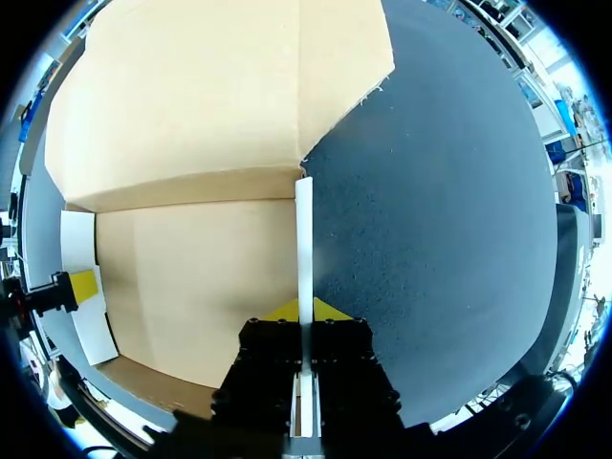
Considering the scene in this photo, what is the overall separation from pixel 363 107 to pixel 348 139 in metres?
0.03

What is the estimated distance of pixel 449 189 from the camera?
0.12 metres

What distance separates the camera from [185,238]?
0.355ft

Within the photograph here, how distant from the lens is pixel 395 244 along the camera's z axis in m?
0.11

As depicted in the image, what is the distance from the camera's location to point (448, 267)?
0.12m

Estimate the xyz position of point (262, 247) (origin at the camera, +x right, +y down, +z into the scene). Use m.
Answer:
(-0.025, 0.010, 0.110)

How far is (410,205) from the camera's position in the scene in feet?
0.38

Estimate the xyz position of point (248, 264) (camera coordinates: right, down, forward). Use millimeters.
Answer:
(-34, 19, 109)

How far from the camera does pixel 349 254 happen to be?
0.11 m

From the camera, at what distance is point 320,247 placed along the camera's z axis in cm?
11.1

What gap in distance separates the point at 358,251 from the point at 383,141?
0.239 feet

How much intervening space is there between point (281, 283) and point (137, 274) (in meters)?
0.11

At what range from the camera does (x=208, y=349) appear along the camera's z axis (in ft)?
0.35

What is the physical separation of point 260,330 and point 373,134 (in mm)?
126
